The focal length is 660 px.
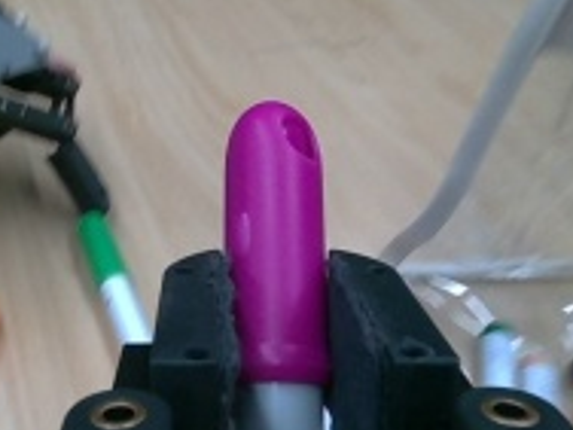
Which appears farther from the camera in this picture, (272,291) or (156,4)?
(156,4)

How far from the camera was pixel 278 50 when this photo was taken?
1.612 feet

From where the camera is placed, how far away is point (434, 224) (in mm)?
282

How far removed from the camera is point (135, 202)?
0.36 metres

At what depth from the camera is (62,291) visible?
309mm

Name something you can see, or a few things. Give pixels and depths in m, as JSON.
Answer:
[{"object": "magenta marker", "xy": [275, 221], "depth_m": 0.095}]

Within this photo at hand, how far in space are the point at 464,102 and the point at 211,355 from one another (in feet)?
1.44

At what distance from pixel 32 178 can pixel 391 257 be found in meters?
0.20

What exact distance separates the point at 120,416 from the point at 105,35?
44.6 centimetres

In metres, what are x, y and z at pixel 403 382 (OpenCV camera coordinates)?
(0.012, 0.018, 0.072)

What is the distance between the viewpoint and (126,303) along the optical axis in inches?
11.54

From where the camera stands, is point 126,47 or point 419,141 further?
point 126,47

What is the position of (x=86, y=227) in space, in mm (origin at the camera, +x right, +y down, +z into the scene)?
(-99, 6, 322)

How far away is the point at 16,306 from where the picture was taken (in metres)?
0.30

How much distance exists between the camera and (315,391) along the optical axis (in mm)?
90

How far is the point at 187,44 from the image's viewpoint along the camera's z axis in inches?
18.85

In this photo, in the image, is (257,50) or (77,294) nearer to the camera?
(77,294)

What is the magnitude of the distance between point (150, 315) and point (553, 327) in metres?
0.20
